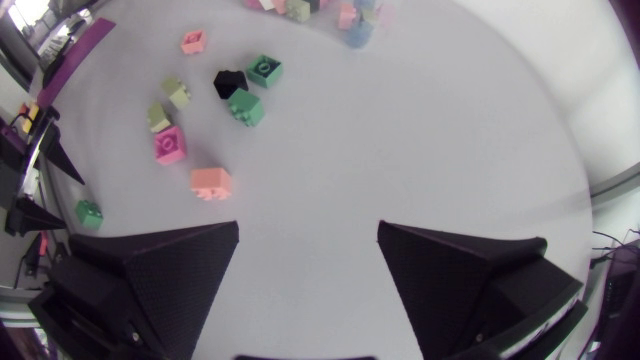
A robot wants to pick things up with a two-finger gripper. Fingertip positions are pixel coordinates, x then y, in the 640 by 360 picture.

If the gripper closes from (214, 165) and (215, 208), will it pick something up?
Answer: Yes

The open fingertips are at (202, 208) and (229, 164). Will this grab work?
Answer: Yes

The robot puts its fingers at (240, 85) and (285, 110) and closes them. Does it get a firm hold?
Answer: No

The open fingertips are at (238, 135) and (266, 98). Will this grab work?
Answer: Yes

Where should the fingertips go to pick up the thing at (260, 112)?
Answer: [[225, 101], [271, 127]]

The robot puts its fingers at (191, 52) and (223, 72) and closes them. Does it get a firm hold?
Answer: No

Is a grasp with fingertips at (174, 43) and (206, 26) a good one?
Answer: No

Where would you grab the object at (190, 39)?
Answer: [[180, 49], [212, 41]]

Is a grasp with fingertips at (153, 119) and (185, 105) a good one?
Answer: No

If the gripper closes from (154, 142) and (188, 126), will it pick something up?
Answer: Yes

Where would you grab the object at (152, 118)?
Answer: [[152, 145], [189, 123]]

